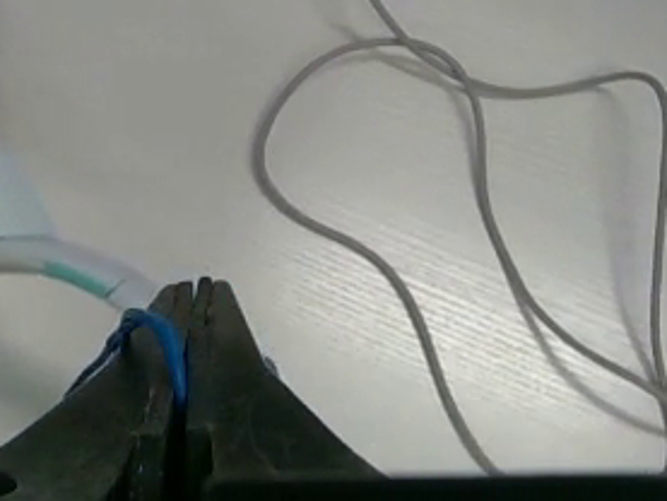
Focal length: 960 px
### Please estimate how far the spot at (140, 162) lies from the spot at (18, 20). I need it in cm.
9.7 cm or so.

### Measure the straight-line distance from the spot at (340, 198) to the spot at (68, 80). I need it in cm.
Around 14.5 cm.

### In three-dimensional space, how far apart are the spot at (261, 251) and the spot at (347, 461), in cm?
Around 36.9 cm, point to point.

### The spot at (172, 232) or the spot at (347, 461): which one is farther away from the camera?
Looks like the spot at (172, 232).

### Could you estimate how far the spot at (18, 20) is from the camera, in cm?
Roughly 45.6 cm from the viewpoint.

### Please tell me the depth of the spot at (68, 80) as seen from the camera. I need it in cm.
It's roughly 45.3 cm from the lens.

### How far from the camera would you say the spot at (340, 198) is, in cm?
Looks like 46.2 cm.

### What's the distance from my viewpoint to the spot at (261, 251), in cm?
Approximately 45.0 cm.

